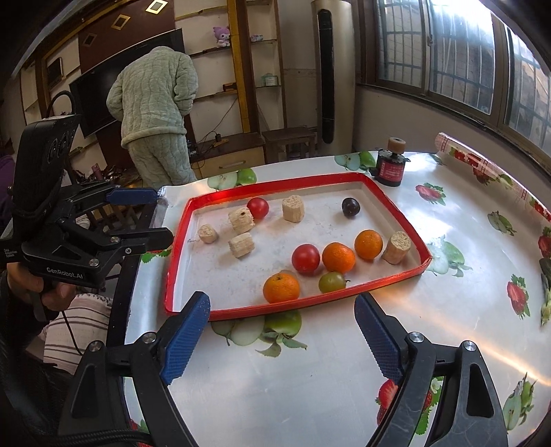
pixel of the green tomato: (332, 281)
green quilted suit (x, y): (154, 113)
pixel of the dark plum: (350, 208)
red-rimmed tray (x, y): (172, 274)
